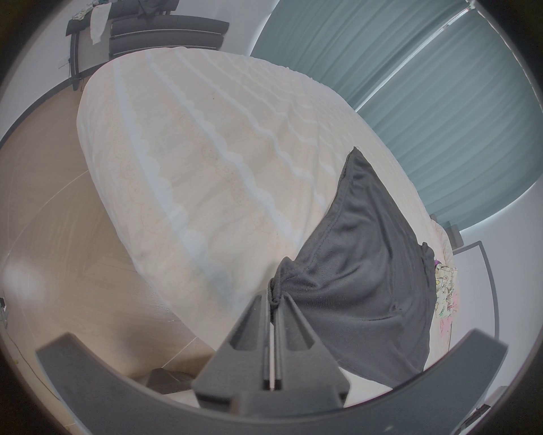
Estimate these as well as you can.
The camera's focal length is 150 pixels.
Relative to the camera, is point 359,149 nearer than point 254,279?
No
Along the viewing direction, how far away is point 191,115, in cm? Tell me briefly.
In this image, the depth of point 191,115 is roughly 14.5 centimetres.
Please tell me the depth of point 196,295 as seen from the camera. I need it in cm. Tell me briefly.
Point 196,295 appears at a camera distance of 9.5 centimetres.
